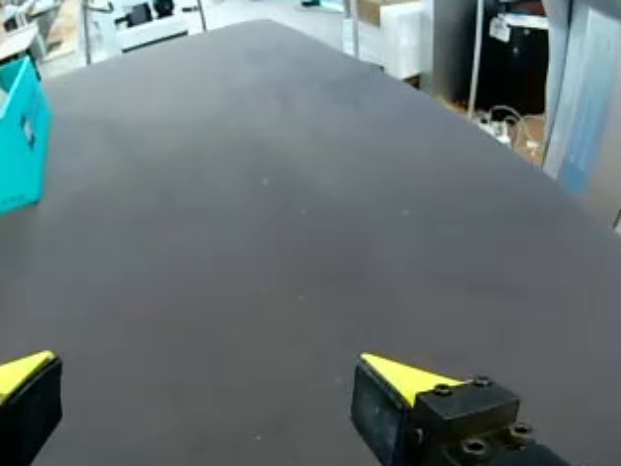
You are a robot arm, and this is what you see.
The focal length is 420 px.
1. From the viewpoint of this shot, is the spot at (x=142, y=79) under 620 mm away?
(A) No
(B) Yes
A
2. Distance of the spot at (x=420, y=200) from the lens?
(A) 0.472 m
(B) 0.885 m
A
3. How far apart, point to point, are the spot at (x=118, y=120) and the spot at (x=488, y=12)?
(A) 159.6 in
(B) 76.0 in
B
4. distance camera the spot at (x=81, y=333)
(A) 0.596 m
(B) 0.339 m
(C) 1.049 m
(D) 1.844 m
B
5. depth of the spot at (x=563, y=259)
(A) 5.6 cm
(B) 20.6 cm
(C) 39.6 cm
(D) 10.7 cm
C
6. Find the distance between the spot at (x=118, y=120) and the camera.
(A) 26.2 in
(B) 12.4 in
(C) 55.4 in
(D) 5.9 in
A
